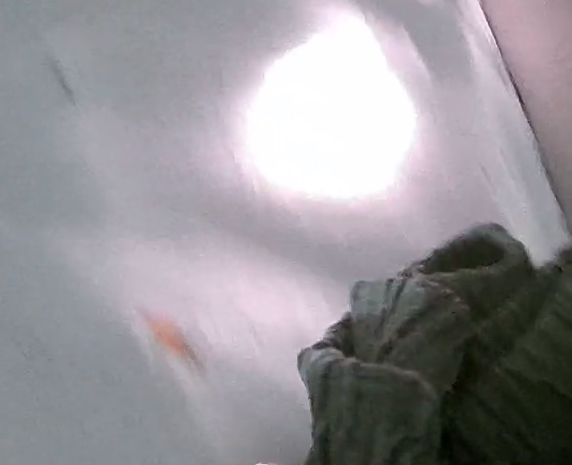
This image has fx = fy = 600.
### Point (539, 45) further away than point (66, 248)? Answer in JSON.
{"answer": false}

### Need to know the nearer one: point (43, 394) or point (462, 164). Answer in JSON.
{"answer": "point (462, 164)"}

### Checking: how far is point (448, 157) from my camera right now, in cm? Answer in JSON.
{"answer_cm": 55}

